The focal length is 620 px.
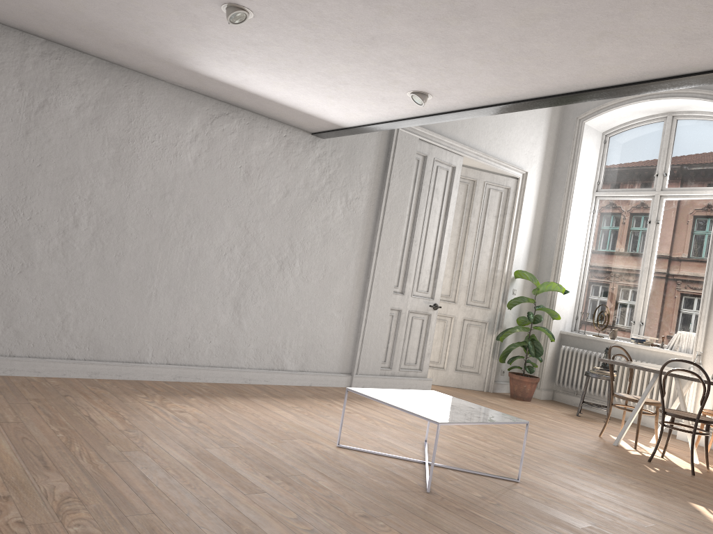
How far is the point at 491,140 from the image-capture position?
7656 mm

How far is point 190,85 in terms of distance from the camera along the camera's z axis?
16.6ft

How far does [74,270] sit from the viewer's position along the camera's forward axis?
4.76 meters

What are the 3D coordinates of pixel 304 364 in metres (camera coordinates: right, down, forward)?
(-0.52, 0.93, 6.18)

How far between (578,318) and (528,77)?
18.0ft

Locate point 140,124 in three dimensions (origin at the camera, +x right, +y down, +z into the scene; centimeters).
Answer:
(-174, -119, 497)

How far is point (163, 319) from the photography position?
5.23 m

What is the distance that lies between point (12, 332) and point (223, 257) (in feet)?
5.80

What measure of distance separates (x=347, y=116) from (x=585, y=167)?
448 centimetres

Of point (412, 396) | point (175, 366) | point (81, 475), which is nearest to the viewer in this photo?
point (81, 475)

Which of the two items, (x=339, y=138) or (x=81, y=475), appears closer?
(x=81, y=475)

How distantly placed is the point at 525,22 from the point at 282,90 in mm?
2245

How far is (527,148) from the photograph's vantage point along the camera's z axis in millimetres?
8109

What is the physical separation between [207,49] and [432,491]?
3138 millimetres

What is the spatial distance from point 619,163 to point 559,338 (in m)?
2.51

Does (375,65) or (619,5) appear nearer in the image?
(619,5)

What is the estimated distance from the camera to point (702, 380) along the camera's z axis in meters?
5.07

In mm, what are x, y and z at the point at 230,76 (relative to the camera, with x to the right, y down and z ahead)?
(-948, -1469, 4634)

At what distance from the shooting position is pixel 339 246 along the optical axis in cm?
632

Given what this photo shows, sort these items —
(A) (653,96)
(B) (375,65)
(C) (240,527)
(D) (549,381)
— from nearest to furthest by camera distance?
(C) (240,527), (B) (375,65), (A) (653,96), (D) (549,381)

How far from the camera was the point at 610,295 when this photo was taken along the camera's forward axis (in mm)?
8149

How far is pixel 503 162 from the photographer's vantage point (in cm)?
777

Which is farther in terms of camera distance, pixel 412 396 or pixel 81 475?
pixel 412 396
